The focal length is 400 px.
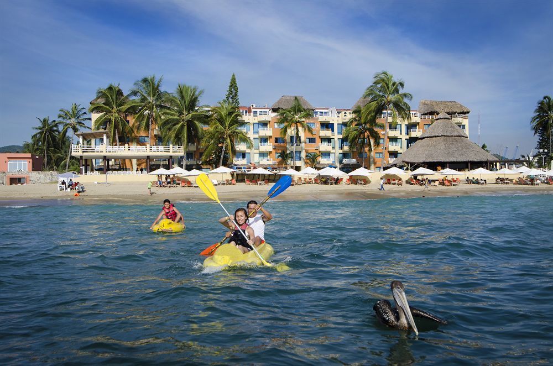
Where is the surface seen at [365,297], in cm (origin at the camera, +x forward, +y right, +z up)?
(748, 164, -212)

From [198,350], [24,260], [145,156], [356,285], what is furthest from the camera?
[145,156]

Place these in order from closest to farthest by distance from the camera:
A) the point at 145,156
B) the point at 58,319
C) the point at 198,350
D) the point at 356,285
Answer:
the point at 198,350
the point at 58,319
the point at 356,285
the point at 145,156

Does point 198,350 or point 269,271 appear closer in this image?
point 198,350

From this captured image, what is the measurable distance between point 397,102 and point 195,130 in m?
25.2

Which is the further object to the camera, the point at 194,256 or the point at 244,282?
the point at 194,256

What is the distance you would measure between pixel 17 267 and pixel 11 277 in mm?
1046

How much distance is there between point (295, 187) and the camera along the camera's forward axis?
126 ft

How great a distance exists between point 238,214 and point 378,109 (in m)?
44.6

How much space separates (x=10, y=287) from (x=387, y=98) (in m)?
48.5

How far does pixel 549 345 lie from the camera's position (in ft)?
18.1

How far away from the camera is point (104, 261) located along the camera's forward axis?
35.2ft

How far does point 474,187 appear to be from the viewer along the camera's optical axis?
130 feet

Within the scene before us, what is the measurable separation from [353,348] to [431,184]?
38.9 metres

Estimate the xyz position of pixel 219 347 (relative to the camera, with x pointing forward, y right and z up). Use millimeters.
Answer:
(5520, -773, -2244)

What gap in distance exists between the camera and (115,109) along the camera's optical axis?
48.3 metres

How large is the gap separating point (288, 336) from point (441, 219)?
51.6ft

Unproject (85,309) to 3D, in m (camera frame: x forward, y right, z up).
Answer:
(6.98, -3.29, -2.18)

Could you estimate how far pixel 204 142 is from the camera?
48.1 m

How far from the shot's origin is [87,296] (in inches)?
304

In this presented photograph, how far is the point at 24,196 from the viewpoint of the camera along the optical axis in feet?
101

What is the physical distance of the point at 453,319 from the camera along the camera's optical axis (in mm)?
6453

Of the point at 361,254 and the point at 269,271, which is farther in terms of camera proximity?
the point at 361,254
